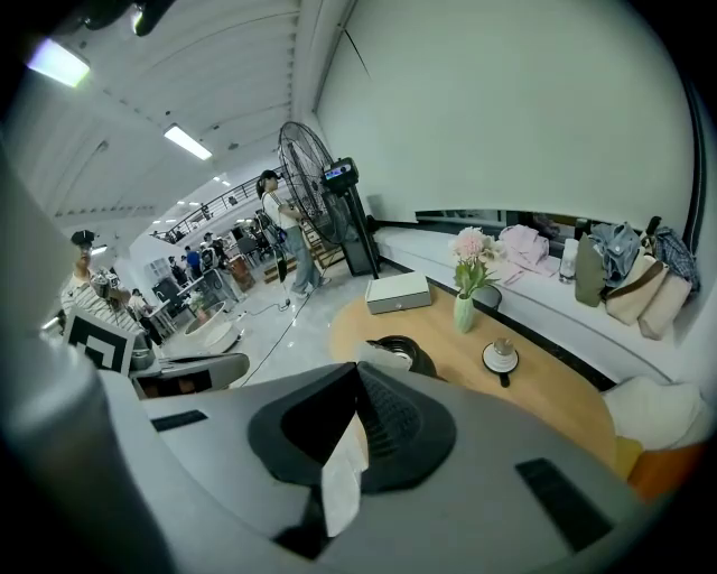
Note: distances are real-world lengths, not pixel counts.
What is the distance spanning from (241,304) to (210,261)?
0.969 metres

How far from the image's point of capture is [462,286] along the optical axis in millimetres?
393

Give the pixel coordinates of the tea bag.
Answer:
(344,472)

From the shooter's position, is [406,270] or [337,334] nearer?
[337,334]

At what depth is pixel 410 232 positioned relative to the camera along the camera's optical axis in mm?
1699

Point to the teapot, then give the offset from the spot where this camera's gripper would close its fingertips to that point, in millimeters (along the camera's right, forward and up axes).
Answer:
(400, 350), offset (75, 173, -57)

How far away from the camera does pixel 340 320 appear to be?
0.726m

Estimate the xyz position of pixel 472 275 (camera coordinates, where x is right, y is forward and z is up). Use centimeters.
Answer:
(25.4, 34.8, 2.6)

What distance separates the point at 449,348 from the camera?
0.434 metres

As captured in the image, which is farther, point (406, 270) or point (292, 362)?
point (406, 270)

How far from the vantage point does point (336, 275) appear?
2397mm

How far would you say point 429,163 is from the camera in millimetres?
991

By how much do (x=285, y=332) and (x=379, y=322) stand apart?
1345 millimetres

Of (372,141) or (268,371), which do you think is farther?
(372,141)

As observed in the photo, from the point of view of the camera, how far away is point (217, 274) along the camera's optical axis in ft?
8.494

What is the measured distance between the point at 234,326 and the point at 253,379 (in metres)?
0.939

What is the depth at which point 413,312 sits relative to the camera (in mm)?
608

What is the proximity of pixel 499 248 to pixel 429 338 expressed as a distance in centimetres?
31.6

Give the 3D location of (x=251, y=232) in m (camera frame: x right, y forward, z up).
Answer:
(-3.138, 4.276, 1.553)
